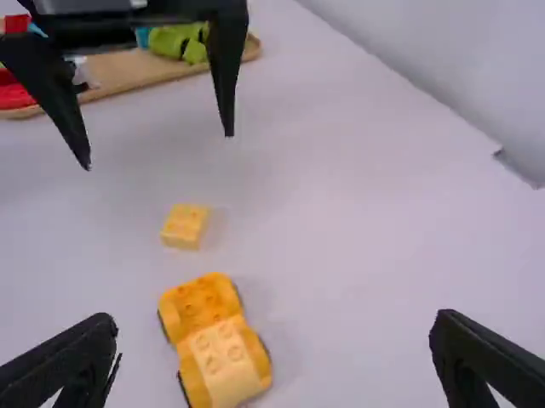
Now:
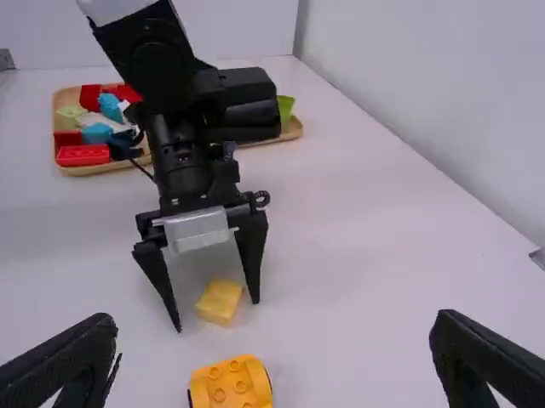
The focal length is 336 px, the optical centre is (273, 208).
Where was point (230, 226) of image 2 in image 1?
moved
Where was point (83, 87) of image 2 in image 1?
[7, 18]
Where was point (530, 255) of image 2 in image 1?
[494, 155]
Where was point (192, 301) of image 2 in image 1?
[155, 229]
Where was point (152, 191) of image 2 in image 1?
[103, 126]
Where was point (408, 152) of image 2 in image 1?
[374, 64]
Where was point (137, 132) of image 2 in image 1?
[77, 63]
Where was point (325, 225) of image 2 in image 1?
[289, 144]
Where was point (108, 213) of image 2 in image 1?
[59, 154]
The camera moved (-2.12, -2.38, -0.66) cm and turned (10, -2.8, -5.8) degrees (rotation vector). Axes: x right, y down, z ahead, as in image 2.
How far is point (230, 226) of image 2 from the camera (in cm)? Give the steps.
Match in image 1: it moved, so can't triangulate
Depth ≈ 23.9 cm
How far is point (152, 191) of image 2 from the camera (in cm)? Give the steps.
Match in image 1: (103, 126)
Lens distortion: small
With the camera's turn undone = (103, 126) rotated by (-10, 2.8, 5.8) degrees = (134, 172)
Parallax in y = 172 - 191 = -19 px
Pixels from centre = 172 - 208 = -36 px
Depth = (focal length * move down - pixels from centre * move ahead) / parallax = (336 * (-2.38) - (-36) * (-0.66)) / (-19) = (-799.68 - 23.76) / (-19) = -823.44 / (-19) = 43.3 cm
